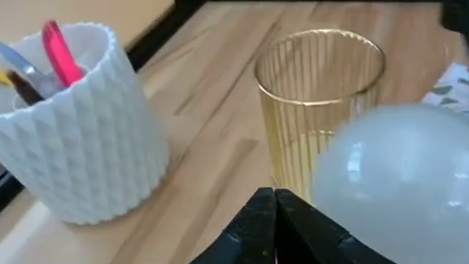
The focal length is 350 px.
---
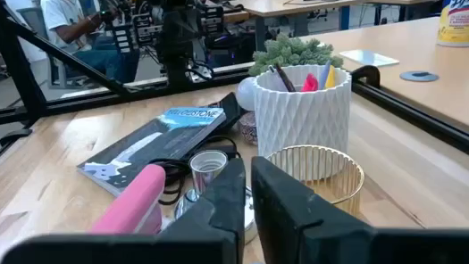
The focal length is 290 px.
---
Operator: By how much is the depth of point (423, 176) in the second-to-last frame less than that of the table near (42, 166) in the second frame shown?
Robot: 37 centimetres.
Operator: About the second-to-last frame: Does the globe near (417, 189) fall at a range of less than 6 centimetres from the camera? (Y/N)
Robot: N.
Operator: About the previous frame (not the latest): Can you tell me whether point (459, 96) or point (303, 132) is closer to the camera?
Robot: Point (303, 132).
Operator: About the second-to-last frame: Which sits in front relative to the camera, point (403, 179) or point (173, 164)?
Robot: Point (403, 179).
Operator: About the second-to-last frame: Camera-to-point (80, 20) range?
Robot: 63 centimetres.
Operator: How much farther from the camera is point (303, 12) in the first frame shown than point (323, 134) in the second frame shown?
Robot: 15 centimetres.
